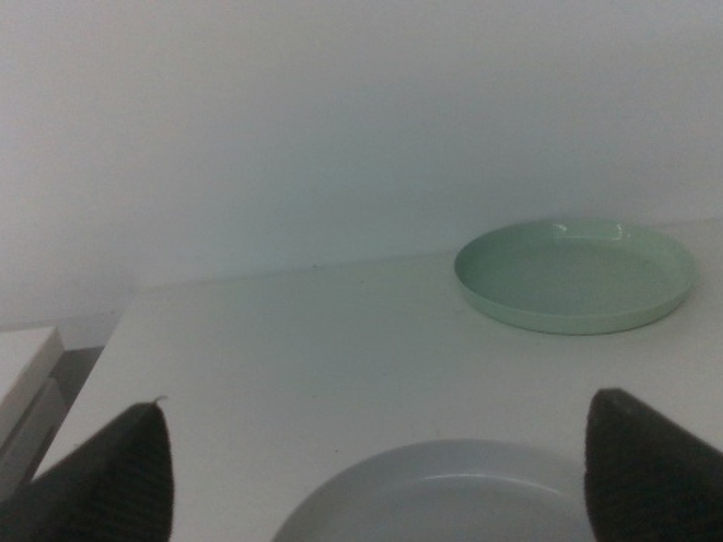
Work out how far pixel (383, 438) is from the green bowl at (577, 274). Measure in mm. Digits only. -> 266
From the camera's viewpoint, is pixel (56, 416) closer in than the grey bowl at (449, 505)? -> no
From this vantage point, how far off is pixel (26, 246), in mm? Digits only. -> 643
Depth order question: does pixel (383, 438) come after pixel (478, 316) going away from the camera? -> no
